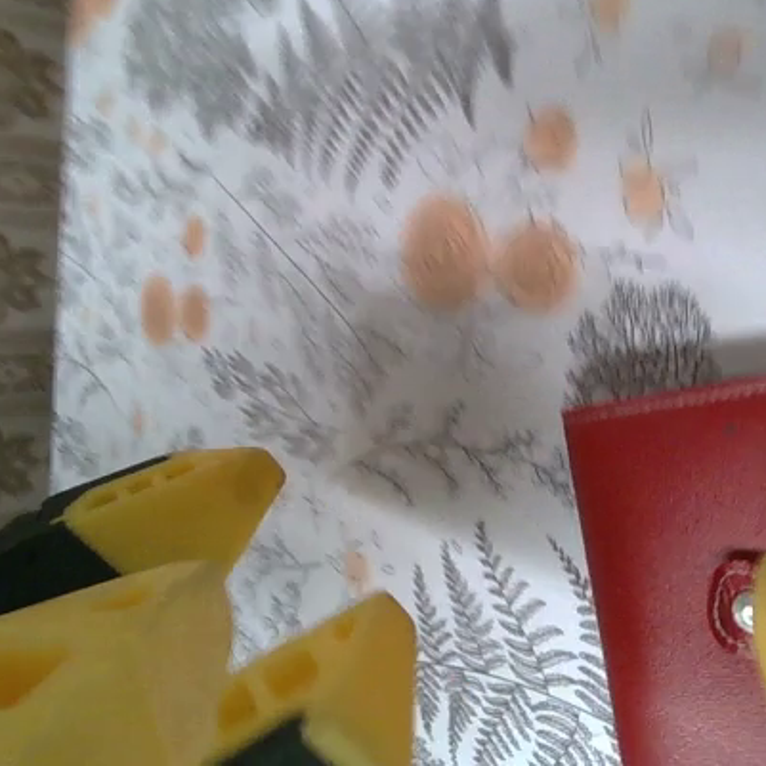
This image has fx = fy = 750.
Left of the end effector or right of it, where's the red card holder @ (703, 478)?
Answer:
right
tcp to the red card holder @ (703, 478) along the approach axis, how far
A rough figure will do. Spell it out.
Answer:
seventy-five millimetres
